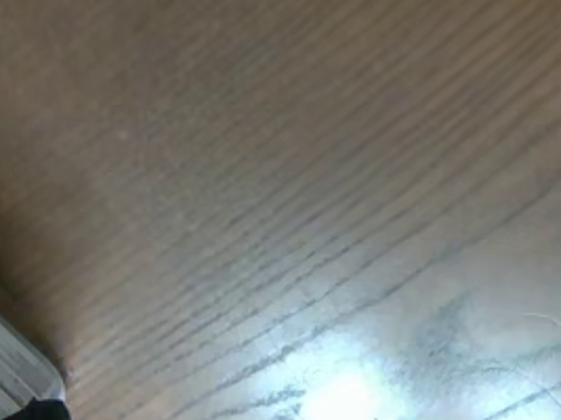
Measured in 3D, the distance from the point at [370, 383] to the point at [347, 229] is 6.3 centimetres.
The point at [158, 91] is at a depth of 24.0 centimetres.
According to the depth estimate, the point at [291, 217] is 24.8 centimetres from the camera.
